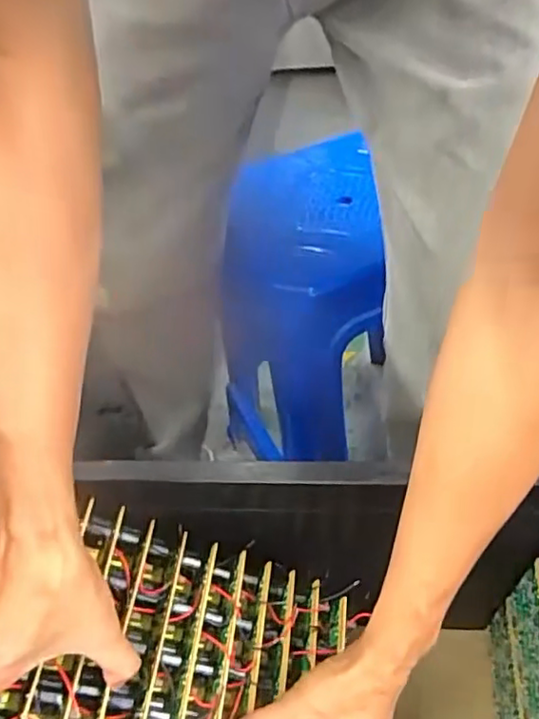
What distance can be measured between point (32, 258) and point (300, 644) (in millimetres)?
313

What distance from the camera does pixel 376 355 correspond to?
1248mm

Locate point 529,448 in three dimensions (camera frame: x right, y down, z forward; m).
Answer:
(0.128, 0.044, 0.289)

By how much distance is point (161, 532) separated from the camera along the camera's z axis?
1.498 ft

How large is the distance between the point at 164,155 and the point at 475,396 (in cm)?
40.5

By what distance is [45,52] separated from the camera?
33.6cm

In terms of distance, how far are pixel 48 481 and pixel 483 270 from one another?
242 millimetres

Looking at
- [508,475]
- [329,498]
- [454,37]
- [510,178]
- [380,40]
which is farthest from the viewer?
[329,498]

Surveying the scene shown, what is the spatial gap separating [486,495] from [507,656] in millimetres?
261

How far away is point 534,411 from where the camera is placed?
0.28 m

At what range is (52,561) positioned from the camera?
0.34 m

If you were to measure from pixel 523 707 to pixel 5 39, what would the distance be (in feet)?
1.67

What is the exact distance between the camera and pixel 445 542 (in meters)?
0.32

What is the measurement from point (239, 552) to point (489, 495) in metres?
0.23

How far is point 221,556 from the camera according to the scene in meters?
0.46

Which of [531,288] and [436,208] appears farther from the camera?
[436,208]

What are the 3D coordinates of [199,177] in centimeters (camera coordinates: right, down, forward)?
(-5.6, -14.9, 62.7)

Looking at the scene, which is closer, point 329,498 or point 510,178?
point 510,178

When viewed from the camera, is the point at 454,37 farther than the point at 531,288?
Yes

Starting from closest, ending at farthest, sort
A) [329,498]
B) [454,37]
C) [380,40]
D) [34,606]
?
[34,606] < [454,37] < [380,40] < [329,498]

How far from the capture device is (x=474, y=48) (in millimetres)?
429

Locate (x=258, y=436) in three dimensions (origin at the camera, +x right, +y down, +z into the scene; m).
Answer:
(-0.012, 0.116, 0.881)

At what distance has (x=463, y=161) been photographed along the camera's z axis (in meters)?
0.44
